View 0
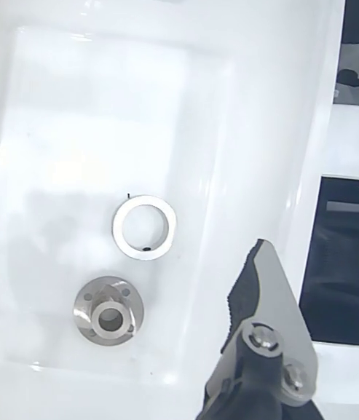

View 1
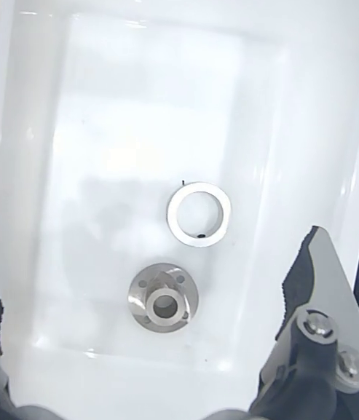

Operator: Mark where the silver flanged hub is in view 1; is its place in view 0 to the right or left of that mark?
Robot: Left.
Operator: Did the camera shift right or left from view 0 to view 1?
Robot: Left.
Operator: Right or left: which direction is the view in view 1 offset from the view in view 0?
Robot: Left.
